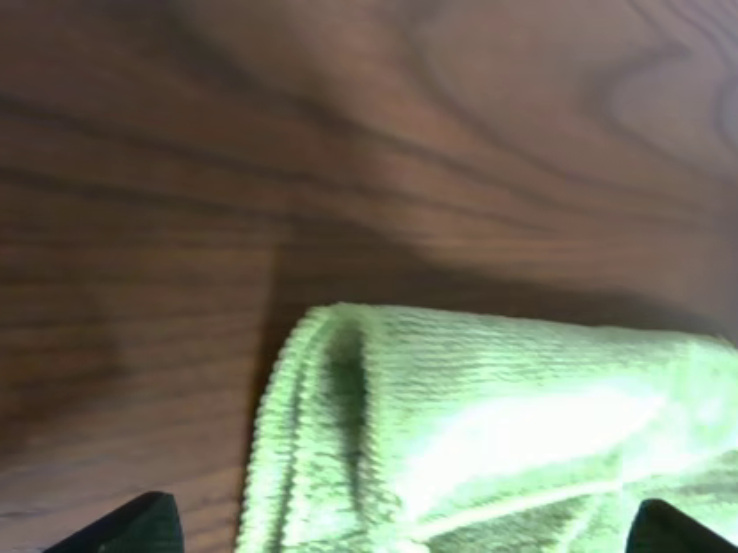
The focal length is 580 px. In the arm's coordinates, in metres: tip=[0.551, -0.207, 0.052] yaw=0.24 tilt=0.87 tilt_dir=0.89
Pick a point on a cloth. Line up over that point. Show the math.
Cloth: at (472, 436)
Spot straight below the gripper: (241, 468)
Gap right in the picture ~ 0.053 m
Gap up in the picture ~ 0.005 m
Picture right, in the arm's axes = (cos(yaw), sin(yaw)) = (cos(0.24), sin(0.24)) = (0.971, 0.238)
Picture up, in the arm's axes = (-sin(yaw), cos(yaw)) = (-0.238, 0.971)
Move = gap right * picture right + gap up * picture up = 0.053 * (0.971, 0.238) + 0.005 * (-0.238, 0.971) = (0.050, 0.017) m
Goal = tip + move = (0.551, -0.207) + (0.050, 0.017) = (0.601, -0.190) m
Length of the move = sqrt(0.050**2 + 0.017**2) = 0.053 m
Already lined up (within 0.02 m)? 0.053 >= 0.02, so no
